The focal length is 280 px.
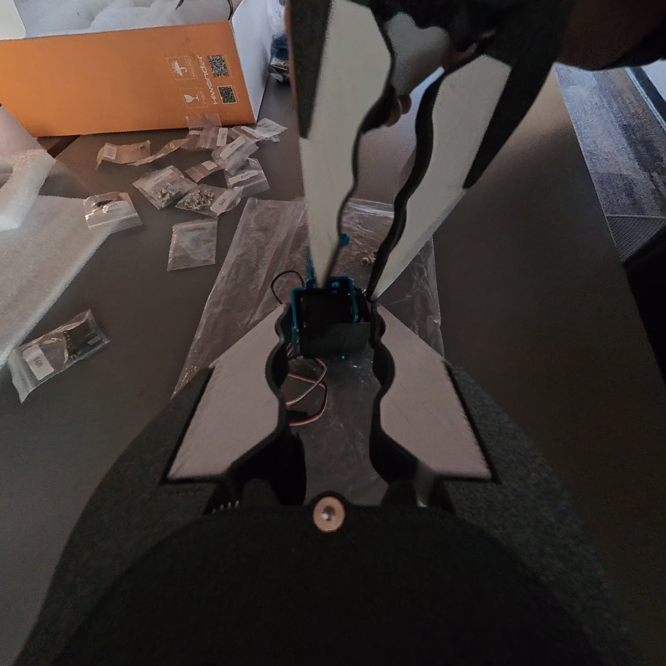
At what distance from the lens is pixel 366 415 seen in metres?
0.170

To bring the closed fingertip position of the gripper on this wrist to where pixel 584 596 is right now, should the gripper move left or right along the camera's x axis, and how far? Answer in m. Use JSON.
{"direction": "right", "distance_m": 0.041}

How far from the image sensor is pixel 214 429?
71 millimetres

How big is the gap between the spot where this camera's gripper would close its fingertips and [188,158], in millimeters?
292

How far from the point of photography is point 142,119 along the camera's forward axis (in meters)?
0.333

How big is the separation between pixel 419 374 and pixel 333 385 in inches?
3.81

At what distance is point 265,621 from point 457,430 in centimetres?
5.5

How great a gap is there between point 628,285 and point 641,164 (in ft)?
6.694

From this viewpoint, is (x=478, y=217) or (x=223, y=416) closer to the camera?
(x=223, y=416)

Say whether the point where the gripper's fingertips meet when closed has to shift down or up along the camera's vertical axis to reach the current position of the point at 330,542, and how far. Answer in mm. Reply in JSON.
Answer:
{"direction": "down", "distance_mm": 51}

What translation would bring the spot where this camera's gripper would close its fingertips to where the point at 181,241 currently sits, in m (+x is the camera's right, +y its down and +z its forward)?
(-0.135, -0.068, 0.097)

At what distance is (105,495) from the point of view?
58 millimetres

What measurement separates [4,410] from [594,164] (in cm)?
223.8

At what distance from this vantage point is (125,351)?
0.199 meters

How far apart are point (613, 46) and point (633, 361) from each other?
0.815ft

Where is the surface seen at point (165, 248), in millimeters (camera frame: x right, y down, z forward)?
(-147, -74, 246)

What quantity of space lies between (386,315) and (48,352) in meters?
0.238

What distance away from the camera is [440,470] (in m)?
0.063

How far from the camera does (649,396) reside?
0.169 m

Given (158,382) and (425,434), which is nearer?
(425,434)

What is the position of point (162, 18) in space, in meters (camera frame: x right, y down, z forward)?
(-0.208, -0.385, 0.342)

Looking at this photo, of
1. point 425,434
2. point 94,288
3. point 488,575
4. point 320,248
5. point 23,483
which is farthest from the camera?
point 94,288

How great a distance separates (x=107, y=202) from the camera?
10.57 inches

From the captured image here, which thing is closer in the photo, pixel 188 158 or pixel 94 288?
pixel 94 288

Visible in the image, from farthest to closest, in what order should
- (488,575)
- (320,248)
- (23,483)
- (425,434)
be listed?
(23,483)
(320,248)
(425,434)
(488,575)

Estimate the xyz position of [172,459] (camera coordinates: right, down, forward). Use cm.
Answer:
(-3.7, 2.9, 6.4)

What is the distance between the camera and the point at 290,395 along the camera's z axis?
17.8 centimetres
